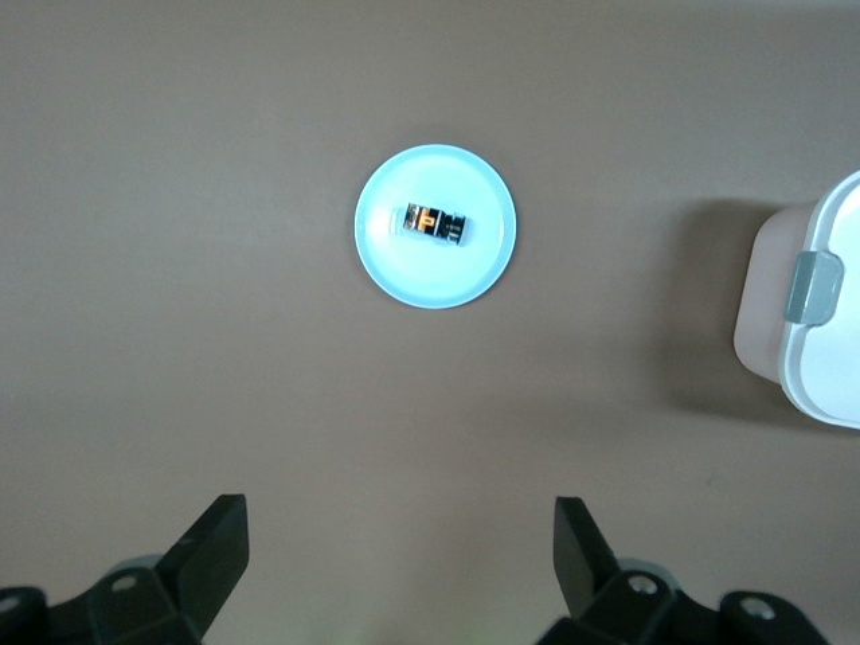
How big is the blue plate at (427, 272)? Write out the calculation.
Actual size ≈ 18.5 cm
Edge pixels: (435, 145), (435, 308)
Apparent size = 308 − 145 = 163 px
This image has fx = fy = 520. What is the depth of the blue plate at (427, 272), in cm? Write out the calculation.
Depth = focal length × actual size ÷ apparent size = 520 × 18.5 ÷ 163 = 59.0 cm
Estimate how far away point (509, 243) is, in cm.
60.1
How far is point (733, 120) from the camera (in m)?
0.590
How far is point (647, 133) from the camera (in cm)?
59.5
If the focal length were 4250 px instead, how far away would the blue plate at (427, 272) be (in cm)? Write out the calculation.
Depth = focal length × actual size ÷ apparent size = 4250 × 18.5 ÷ 163 = 482.4 cm
